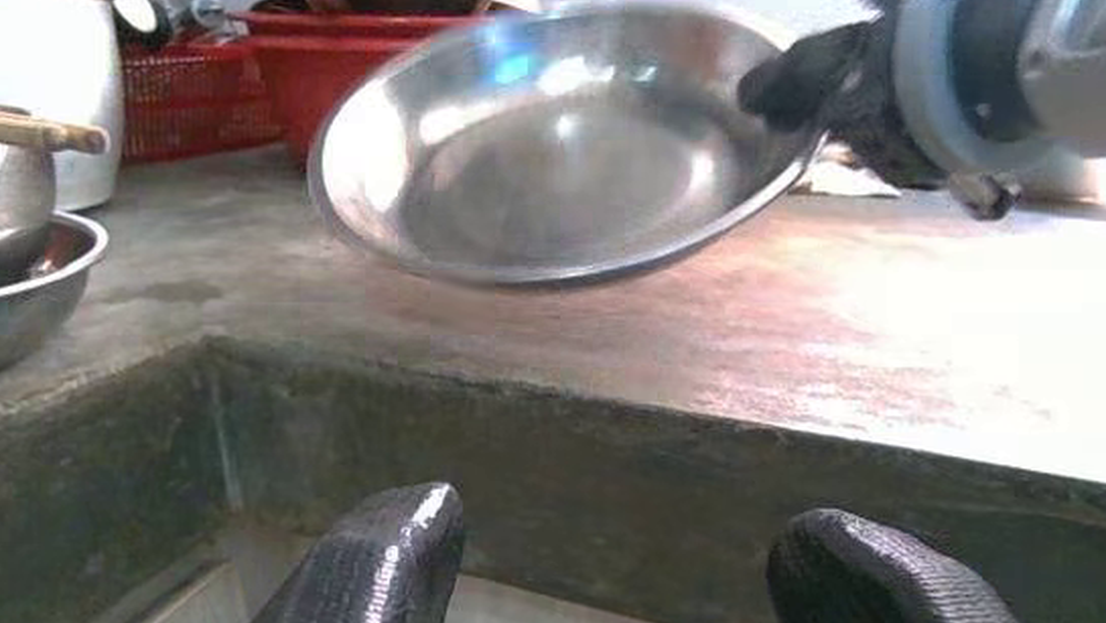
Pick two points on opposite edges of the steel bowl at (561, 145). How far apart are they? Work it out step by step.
Physical span ≈ 16.1 cm
Opposite edges: (308, 173), (764, 124)
Span in the image = √((764 - 308)² + (173 - 124)²) = 459 px
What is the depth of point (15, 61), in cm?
37.4
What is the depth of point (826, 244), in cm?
44.3
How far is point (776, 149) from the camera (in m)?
0.279
